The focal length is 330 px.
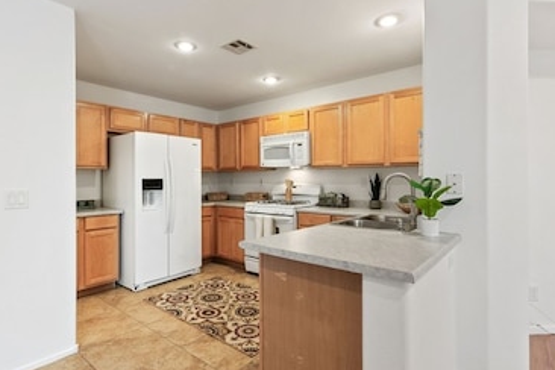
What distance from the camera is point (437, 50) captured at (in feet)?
6.90

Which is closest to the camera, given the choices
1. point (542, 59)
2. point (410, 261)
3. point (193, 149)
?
point (410, 261)

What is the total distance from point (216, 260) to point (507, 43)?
13.5ft

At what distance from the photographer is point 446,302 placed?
183 centimetres

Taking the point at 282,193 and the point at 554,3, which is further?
the point at 282,193

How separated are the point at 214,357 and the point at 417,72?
3382mm

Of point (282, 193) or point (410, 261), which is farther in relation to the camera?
point (282, 193)

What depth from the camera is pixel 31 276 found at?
2053mm

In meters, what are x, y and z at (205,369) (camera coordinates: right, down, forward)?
(-0.48, 1.18, 2.10)

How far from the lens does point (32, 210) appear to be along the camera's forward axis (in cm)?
206

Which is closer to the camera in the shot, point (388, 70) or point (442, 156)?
point (442, 156)

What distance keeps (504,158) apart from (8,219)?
2983 mm

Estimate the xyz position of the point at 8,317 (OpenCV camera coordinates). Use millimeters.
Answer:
(-1679, 822, 1952)

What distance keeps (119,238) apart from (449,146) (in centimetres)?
339

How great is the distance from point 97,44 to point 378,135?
291 cm

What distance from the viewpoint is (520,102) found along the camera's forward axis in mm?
1967

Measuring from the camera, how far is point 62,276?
221 cm

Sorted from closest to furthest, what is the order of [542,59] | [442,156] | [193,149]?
[442,156] < [542,59] < [193,149]

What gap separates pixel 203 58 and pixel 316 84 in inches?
61.0

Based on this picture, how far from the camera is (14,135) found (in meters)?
1.97

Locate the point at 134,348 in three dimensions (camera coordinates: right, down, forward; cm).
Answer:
(-105, 117, 232)

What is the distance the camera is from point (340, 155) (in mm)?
3957

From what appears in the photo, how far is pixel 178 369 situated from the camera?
2.09m
